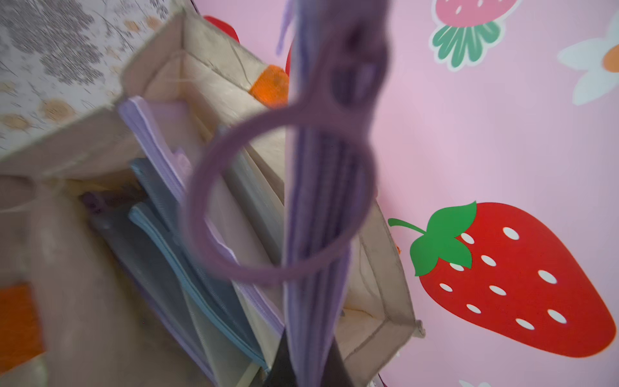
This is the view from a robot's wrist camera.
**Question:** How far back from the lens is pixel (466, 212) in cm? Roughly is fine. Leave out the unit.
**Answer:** 25

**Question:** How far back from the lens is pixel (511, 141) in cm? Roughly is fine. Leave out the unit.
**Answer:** 21

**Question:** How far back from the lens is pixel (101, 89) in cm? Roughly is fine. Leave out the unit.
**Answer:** 32

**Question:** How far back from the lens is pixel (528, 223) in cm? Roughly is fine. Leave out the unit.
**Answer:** 22

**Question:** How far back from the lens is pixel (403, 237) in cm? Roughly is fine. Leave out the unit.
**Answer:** 32

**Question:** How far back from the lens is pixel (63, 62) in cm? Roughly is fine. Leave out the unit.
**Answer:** 30

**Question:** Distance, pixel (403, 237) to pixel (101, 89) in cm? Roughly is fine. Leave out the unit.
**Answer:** 49

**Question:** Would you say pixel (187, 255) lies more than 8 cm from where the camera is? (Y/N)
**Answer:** Y

